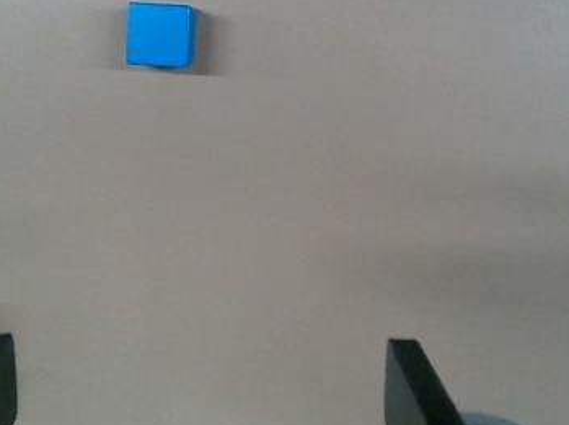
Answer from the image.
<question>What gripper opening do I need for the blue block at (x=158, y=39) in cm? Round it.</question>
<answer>5</answer>
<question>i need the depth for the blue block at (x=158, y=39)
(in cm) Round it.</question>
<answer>49</answer>
